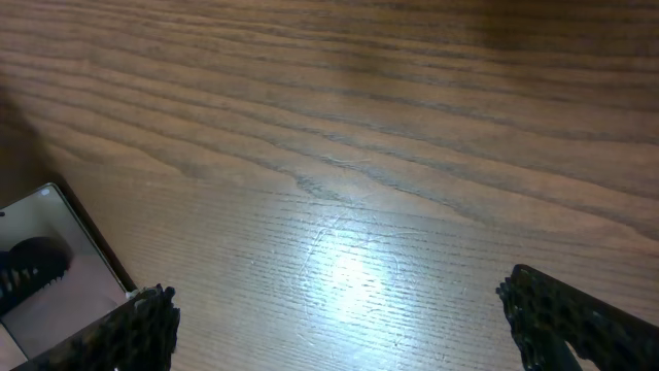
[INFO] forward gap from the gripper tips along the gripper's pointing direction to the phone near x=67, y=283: 13 cm.
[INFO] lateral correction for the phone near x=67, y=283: Left.
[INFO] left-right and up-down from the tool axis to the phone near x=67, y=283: Left 20 cm, down 10 cm.
